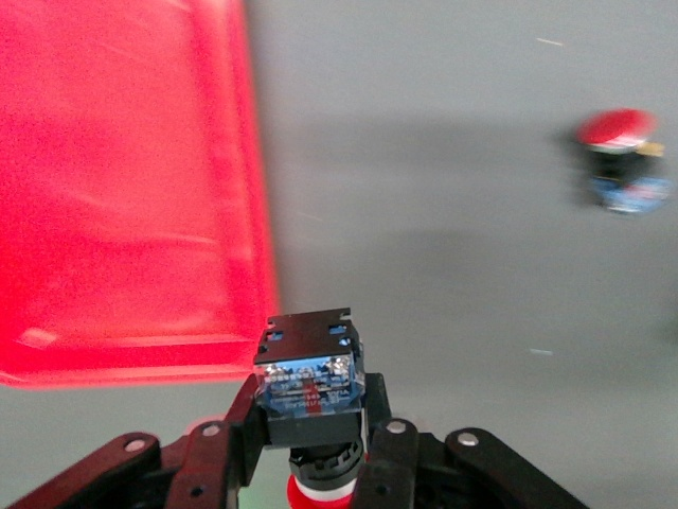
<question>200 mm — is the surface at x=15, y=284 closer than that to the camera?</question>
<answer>no</answer>
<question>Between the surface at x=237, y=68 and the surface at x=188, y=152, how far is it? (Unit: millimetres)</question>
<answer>70 mm</answer>
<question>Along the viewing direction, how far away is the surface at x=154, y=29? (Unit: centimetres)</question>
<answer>25.9 cm</answer>
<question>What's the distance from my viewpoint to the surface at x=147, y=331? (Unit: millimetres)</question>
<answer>376 mm</answer>
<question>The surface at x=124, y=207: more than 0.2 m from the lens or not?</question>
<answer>yes</answer>
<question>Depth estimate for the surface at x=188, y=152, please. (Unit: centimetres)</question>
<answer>29.7 cm</answer>
